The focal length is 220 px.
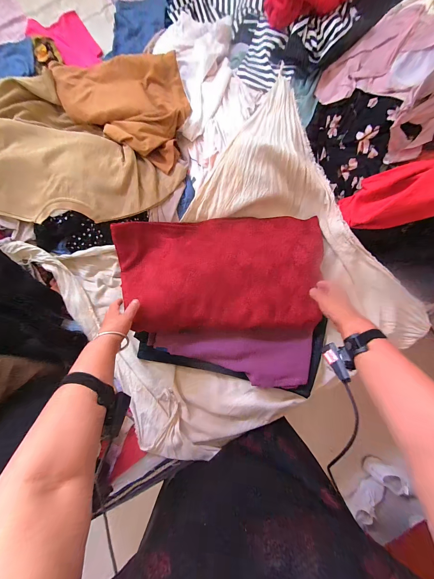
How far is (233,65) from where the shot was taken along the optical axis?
2.138ft

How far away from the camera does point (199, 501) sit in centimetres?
59.0

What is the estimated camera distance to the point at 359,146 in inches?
23.84

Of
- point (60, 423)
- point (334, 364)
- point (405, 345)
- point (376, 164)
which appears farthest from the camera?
point (405, 345)

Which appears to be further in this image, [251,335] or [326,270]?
[326,270]

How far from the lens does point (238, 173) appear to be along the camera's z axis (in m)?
0.60

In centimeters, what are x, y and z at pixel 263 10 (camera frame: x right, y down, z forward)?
(13.2, -80.0, 63.9)

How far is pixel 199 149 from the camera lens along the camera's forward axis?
2.064 feet

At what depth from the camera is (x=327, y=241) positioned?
63.7cm

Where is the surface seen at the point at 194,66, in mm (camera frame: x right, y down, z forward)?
(-67, -657, 655)

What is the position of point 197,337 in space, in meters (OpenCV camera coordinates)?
(-0.051, 0.125, 0.579)

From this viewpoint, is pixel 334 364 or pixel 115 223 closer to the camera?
pixel 334 364

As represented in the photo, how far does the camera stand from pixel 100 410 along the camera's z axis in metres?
0.34

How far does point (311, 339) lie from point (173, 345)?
14.30 inches

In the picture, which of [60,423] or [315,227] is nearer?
[60,423]

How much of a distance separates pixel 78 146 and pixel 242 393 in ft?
2.68

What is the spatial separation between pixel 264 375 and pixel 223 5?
3.805ft

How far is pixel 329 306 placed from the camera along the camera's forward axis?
468 mm

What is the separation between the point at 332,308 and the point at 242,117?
0.56 meters

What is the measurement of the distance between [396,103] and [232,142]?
422mm

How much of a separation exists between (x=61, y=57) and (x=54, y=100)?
0.21 meters

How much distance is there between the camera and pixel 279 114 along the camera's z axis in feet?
1.99

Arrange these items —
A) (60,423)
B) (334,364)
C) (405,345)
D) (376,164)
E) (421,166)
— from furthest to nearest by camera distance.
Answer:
1. (405,345)
2. (376,164)
3. (421,166)
4. (334,364)
5. (60,423)
